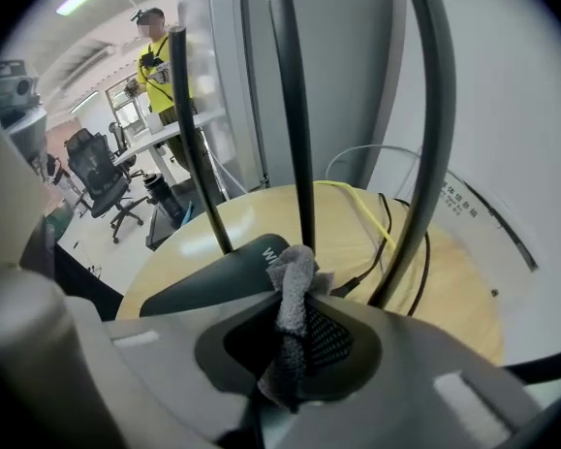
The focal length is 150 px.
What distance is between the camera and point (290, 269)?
0.108 meters

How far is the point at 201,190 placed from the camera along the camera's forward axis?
0.103m

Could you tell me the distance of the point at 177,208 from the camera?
588 mm

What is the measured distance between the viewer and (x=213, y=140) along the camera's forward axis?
0.416 meters

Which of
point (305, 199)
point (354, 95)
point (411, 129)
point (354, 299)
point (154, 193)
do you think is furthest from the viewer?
point (154, 193)

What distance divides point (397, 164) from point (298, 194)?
319mm

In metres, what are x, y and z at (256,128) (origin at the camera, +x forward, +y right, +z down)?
(0.248, -0.048, -0.183)

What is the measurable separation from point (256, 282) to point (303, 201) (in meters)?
0.080

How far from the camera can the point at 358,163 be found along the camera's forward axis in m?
0.553

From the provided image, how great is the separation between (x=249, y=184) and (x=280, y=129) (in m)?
0.136

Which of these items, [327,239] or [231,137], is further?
[231,137]

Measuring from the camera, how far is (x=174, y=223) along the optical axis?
563mm

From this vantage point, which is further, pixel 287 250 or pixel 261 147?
pixel 261 147

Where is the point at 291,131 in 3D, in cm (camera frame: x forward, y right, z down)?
(7.3, 0.5, -5.2)

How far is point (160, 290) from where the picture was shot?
16.2 centimetres

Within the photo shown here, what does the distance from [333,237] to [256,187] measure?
0.214 metres

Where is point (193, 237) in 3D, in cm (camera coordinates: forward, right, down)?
(21.7, -14.0, 2.1)

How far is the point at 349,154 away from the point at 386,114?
204 mm

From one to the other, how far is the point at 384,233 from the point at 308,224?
132 mm

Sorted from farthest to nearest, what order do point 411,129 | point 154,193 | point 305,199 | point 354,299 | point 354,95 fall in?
point 154,193 → point 354,95 → point 411,129 → point 354,299 → point 305,199

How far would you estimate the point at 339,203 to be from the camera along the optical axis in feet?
0.778

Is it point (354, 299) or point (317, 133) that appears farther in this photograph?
point (317, 133)

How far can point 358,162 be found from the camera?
0.548 meters
